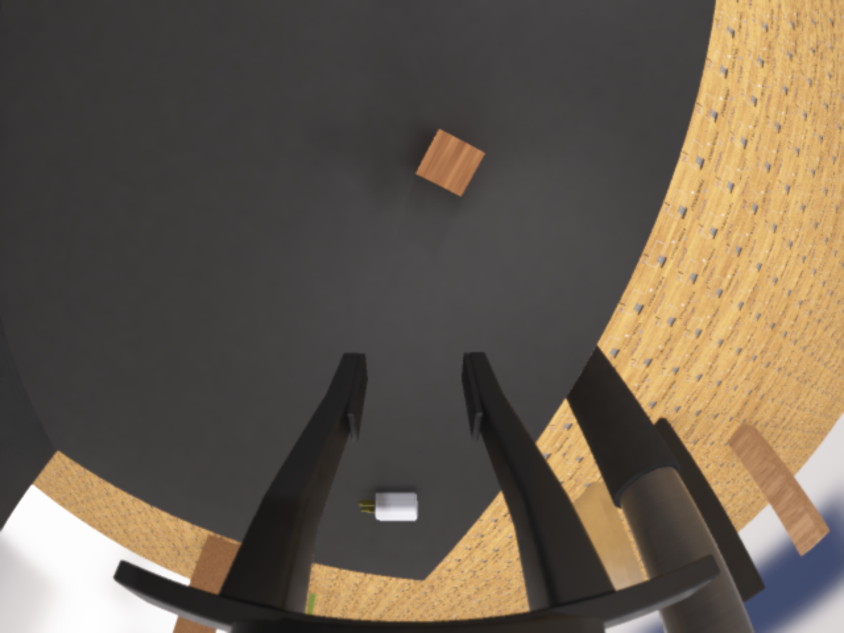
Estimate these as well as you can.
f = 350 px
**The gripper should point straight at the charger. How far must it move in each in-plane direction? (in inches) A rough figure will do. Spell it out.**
One inch left, nine inches down

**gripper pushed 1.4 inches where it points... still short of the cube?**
Yes

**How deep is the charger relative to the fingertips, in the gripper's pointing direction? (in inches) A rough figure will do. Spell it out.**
Three inches

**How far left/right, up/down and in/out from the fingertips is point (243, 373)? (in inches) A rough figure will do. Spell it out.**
Five inches left, four inches down, four inches forward

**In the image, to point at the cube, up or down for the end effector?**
Up

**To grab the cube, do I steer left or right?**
Right

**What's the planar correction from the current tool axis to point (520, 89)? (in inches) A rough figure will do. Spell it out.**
Two inches right, four inches up

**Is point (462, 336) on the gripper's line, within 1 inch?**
No

